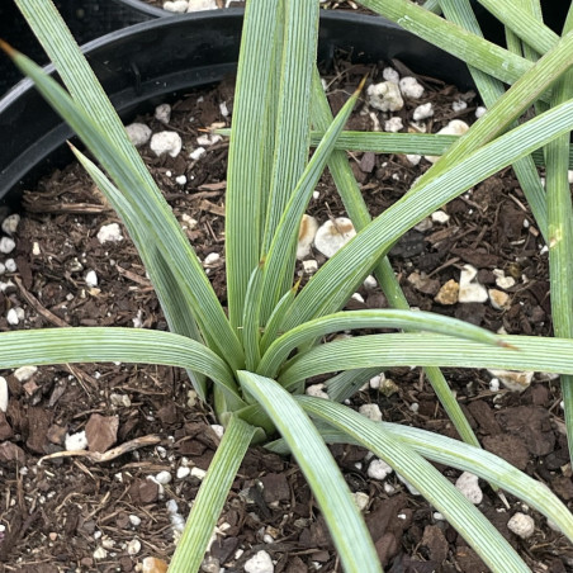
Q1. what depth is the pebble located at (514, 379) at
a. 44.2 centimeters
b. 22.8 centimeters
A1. a

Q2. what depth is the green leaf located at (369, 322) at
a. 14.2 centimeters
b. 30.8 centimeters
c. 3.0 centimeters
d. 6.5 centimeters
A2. b

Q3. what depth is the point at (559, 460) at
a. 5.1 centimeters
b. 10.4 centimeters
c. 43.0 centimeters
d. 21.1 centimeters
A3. c

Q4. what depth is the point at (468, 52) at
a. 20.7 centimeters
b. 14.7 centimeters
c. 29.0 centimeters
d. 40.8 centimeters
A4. d

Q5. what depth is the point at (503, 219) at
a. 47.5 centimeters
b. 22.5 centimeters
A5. a

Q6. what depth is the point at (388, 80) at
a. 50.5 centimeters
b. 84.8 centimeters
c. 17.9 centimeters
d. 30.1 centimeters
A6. a

